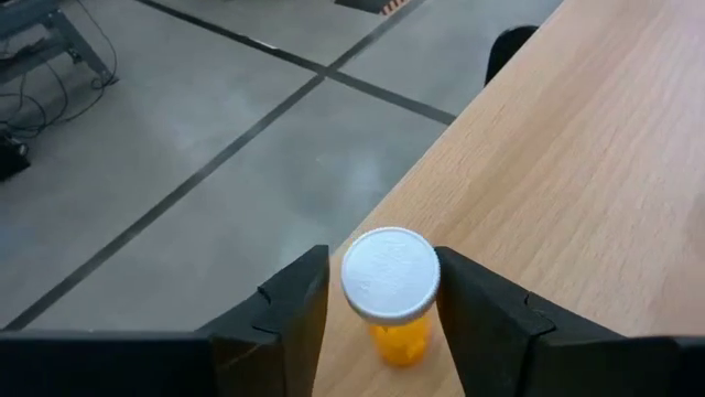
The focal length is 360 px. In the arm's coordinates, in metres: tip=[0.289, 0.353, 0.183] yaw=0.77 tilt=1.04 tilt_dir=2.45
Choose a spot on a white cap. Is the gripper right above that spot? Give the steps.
White cap: at (388, 289)
Where the gripper would land: (387, 263)
Error right in the picture ≈ 0.001 m
Error up in the picture ≈ -0.015 m
Picture right, in the arm's axes = (cos(yaw), sin(yaw)) = (cos(0.77), sin(0.77)) = (0.718, 0.696)
Picture up, in the arm's axes = (-sin(yaw), cos(yaw)) = (-0.696, 0.718)
Move = error right × picture right + error up × picture up = 0.001 × (0.718, 0.696) + (-0.015) × (-0.696, 0.718) = (0.011, -0.010) m
Goal = tip + move = (0.289, 0.353) + (0.011, -0.010) = (0.300, 0.343) m
Distance to move = √(0.011² + (-0.010)²) = 0.015 m
Lined up (within 0.02 m)? 0.015 < 0.02, so yes
